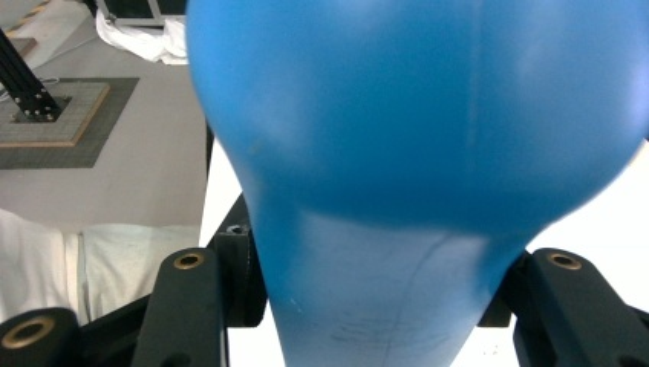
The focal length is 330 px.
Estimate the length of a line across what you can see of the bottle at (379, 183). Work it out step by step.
True span ≈ 5.3 cm
Endpoints: (241, 183), (608, 183)
Apparent span = 608 − 241 = 367 px
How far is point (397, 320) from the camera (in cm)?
6.9
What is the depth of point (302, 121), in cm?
4.3
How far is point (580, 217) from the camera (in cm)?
35.1
